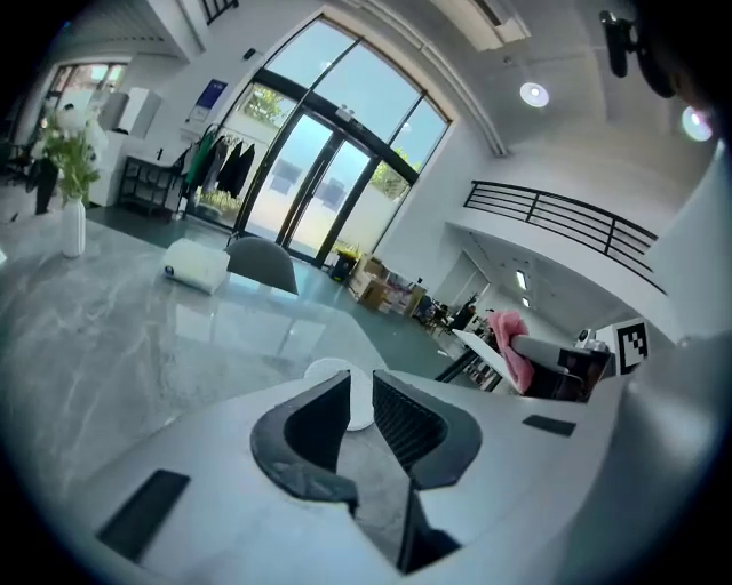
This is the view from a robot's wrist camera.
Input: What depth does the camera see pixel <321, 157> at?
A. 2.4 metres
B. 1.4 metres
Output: A
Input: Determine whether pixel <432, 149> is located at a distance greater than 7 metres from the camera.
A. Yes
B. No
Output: B
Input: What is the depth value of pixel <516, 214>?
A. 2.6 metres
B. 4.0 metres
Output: A
